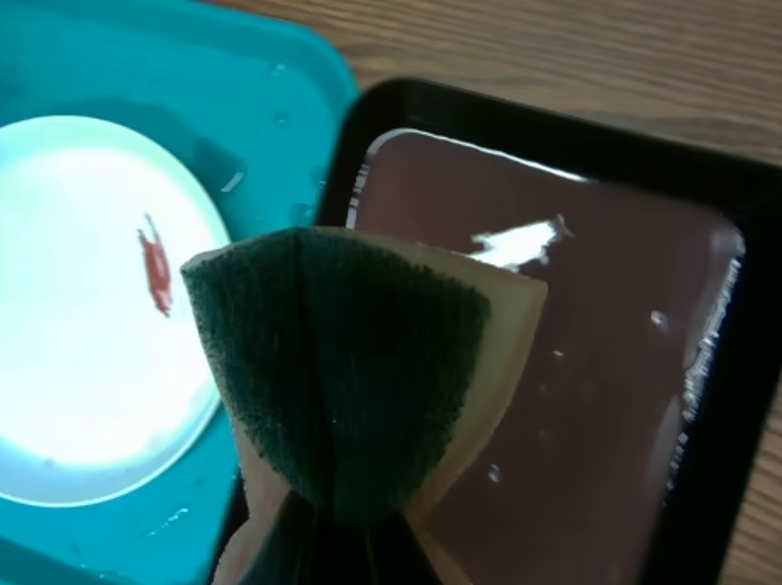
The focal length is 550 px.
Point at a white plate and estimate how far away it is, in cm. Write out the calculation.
Pixel: (55, 387)
Edge pixels: (40, 504), (65, 118)
Size in the image = sqrt((65 - 40)^2 + (504 - 118)^2) = 387 px
True size ≈ 19.3 cm
Distance = focal length * true size / size in the image = 550 * 19.3 / 387 = 27.4 cm
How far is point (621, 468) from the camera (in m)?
0.242
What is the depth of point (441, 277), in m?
0.073
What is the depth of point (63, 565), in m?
0.277
